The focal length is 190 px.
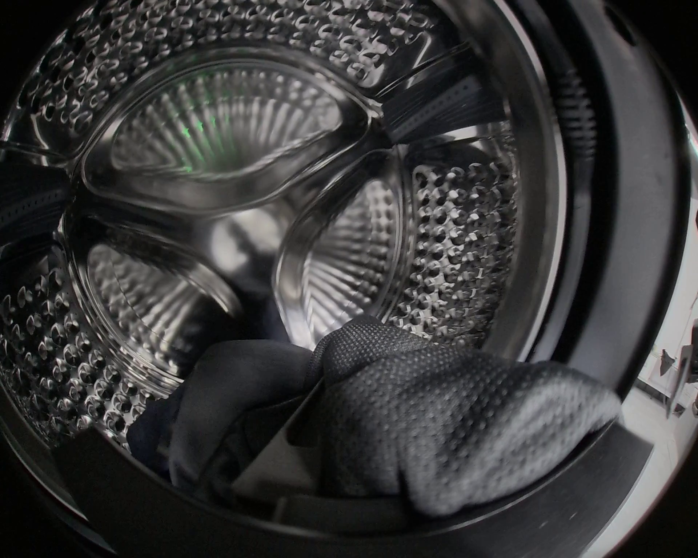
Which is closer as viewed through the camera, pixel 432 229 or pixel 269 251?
pixel 269 251

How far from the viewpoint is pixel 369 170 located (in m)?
0.252

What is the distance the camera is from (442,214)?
0.246m

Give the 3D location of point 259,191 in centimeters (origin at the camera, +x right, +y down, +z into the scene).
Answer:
(-9.1, -9.1, 17.7)

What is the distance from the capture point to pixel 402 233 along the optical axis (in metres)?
0.321

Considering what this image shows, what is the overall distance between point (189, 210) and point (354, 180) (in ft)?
0.678

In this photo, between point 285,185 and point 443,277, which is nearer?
point 285,185

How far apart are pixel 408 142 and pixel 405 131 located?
2.8 centimetres

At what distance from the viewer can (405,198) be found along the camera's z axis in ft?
0.968

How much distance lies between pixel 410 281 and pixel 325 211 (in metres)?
0.185

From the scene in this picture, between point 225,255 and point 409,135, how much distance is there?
27.2 centimetres

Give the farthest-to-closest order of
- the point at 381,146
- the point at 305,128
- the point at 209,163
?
the point at 381,146
the point at 305,128
the point at 209,163

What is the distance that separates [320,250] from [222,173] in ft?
0.481

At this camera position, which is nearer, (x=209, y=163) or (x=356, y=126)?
(x=209, y=163)

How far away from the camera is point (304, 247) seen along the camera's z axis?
0.228 m

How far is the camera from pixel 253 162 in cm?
16.6

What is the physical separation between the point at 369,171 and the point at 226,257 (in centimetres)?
22.3

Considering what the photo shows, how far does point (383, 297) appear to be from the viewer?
1.135ft

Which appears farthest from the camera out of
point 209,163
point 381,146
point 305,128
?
point 381,146

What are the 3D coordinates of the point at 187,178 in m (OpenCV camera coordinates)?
(-0.161, -0.101, 0.142)

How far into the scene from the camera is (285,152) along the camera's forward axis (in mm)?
182

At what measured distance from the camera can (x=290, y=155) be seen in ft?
0.609

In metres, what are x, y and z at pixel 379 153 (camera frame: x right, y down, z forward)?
(0.048, -0.187, 0.249)
